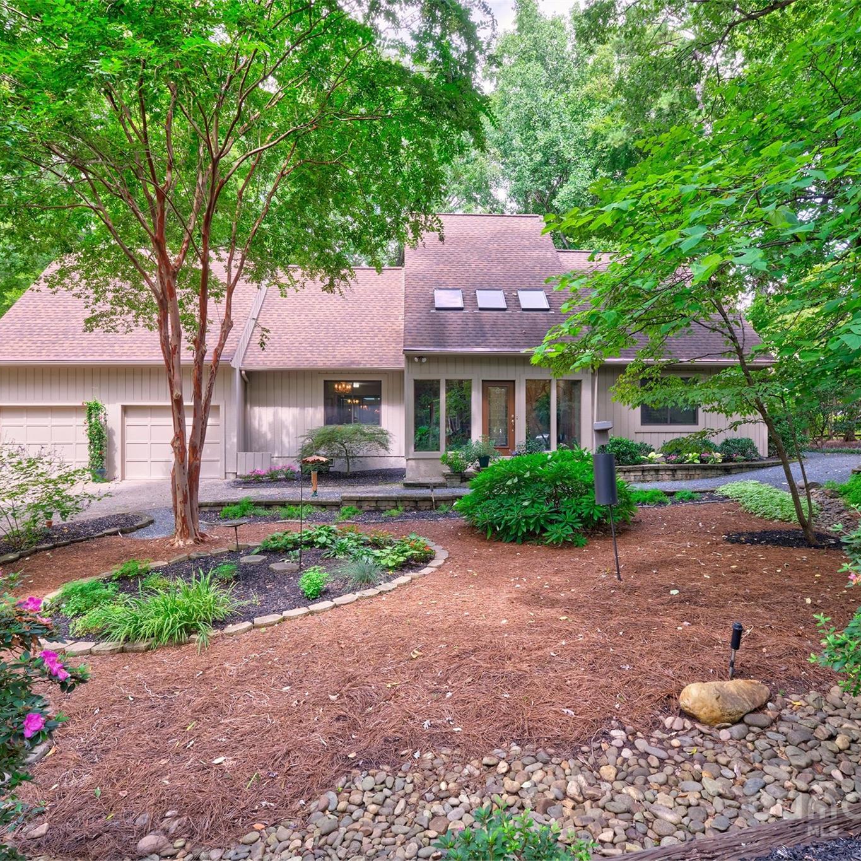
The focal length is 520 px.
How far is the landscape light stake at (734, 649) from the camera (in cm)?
257.0
